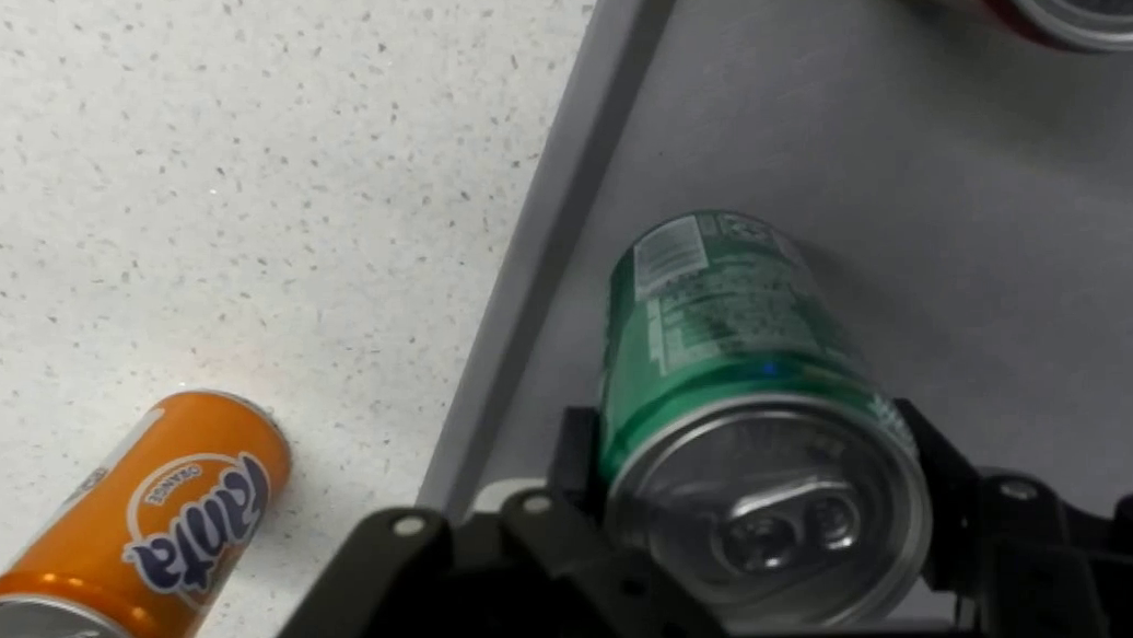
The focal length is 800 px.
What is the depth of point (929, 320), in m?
0.269
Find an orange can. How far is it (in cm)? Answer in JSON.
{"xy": [82, 624], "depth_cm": 22.1}
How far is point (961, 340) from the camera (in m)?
0.273
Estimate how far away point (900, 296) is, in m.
0.265
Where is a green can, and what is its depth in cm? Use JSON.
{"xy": [758, 451], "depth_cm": 13.2}
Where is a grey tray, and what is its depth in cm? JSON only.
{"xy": [1020, 192], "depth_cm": 24.5}
